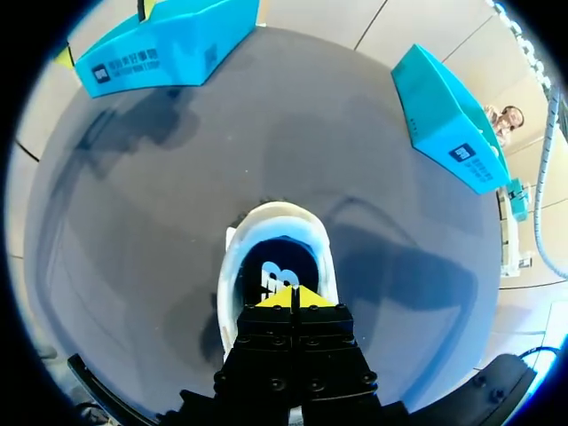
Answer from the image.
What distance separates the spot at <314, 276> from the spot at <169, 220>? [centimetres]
Around 17.6 cm
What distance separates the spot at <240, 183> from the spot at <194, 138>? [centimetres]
Around 9.6 cm
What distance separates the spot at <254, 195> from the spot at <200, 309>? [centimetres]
Around 14.8 cm
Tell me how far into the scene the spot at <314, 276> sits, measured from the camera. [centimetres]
Around 12.3 cm
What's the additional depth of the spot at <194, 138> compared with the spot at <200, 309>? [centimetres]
Around 3.5 cm
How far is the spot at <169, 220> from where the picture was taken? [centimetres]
Around 18.2 cm
